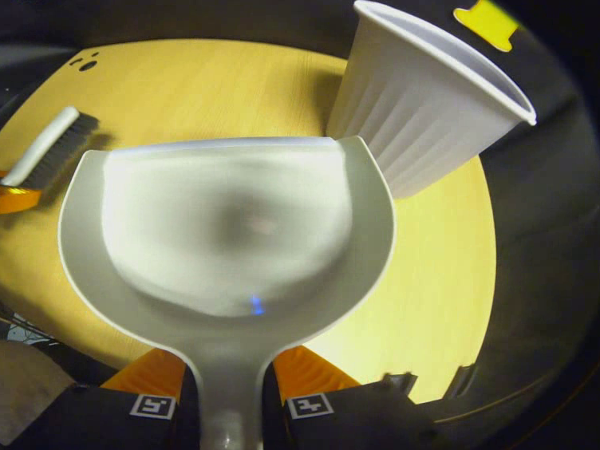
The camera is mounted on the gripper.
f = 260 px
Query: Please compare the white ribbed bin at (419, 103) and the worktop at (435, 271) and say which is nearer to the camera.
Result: The white ribbed bin is in front.
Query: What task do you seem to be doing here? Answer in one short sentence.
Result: I seem to be holding up a white scoop or dustpan, perhaps to tidy up or empty it.
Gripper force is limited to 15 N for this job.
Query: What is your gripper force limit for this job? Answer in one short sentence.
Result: My gripper force limit is 15 N.
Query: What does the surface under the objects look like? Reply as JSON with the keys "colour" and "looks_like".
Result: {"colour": "light yellowish tan", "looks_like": "wood"}
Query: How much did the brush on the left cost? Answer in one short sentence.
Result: I can't tell from the photo what the brush cost.
